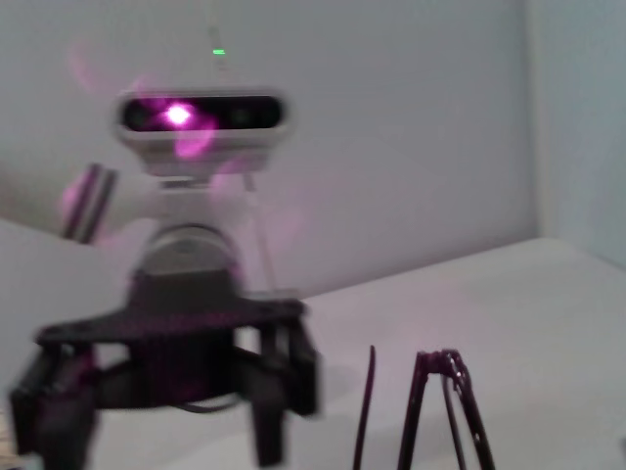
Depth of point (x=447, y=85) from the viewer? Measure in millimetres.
685 millimetres, roughly.

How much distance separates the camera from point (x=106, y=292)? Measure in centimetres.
68.7 centimetres or so.

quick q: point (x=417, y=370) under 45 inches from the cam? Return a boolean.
True

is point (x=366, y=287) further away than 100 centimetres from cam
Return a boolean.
False

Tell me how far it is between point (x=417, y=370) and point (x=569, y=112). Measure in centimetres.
I get 33.8 centimetres.

